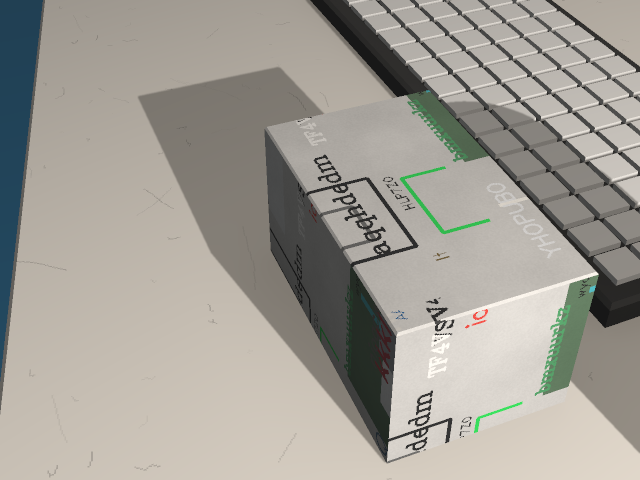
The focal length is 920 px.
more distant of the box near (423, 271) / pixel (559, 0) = pixel (559, 0)
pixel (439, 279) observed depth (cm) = 30.0
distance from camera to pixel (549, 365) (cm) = 32.6
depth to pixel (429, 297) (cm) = 29.4
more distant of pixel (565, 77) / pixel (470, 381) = pixel (565, 77)
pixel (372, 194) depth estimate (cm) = 33.4
